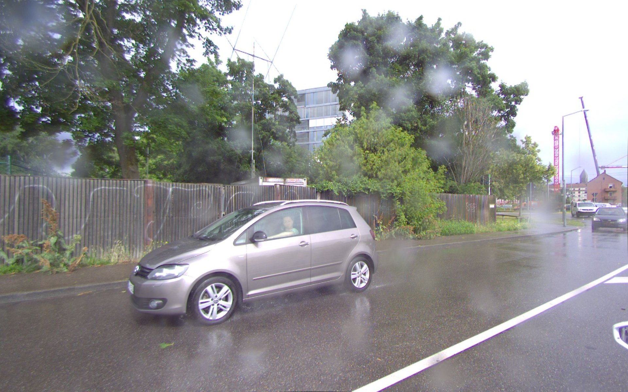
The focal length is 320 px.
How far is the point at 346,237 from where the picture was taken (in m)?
5.54

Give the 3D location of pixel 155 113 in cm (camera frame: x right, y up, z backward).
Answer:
(-748, 380, -1501)

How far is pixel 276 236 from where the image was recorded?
4749 millimetres

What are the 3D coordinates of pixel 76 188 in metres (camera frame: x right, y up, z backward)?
(-5.82, 0.22, -7.82)

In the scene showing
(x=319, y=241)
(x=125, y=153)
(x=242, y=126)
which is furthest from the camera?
(x=242, y=126)

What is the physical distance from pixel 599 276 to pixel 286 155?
29.6m

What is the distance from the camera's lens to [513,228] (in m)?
19.6

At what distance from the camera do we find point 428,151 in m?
20.7

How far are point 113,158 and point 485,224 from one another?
73.1ft

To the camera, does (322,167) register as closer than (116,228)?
No

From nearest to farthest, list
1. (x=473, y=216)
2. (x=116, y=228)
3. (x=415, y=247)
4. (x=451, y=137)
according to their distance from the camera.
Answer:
(x=116, y=228) → (x=415, y=247) → (x=473, y=216) → (x=451, y=137)

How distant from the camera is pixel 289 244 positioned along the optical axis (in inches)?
193

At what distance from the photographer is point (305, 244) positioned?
5.03 metres

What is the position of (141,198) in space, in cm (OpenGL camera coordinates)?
(-468, 1, -863)

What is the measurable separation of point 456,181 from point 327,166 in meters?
8.42

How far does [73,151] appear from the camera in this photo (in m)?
16.7

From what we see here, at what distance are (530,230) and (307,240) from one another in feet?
54.3

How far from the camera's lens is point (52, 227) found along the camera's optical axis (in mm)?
7310

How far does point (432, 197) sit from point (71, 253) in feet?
45.8

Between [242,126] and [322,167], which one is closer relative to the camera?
[322,167]

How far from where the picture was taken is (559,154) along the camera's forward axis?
30.2 m

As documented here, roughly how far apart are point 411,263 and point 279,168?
21395mm

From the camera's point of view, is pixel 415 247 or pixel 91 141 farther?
pixel 91 141
